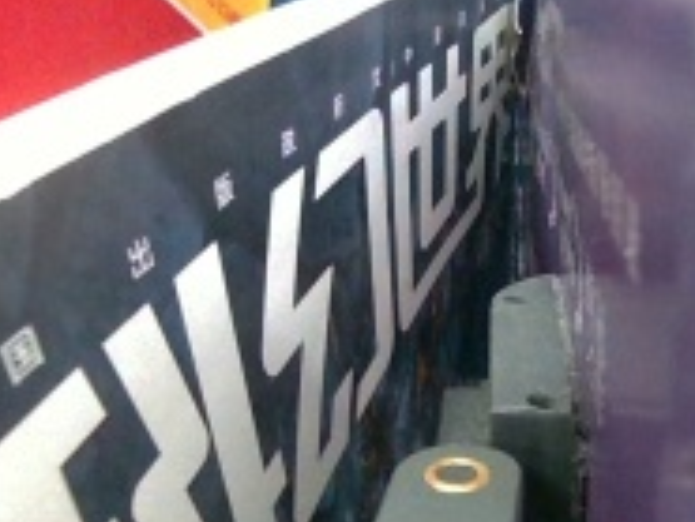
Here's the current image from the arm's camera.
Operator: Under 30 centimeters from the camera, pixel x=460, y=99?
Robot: Yep.
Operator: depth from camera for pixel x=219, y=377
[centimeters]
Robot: 7.7
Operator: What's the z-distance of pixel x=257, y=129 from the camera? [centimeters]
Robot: 7.5
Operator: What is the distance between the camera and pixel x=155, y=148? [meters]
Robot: 0.062
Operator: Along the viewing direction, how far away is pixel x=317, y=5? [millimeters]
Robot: 104
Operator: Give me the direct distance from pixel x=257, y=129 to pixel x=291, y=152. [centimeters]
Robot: 1.3
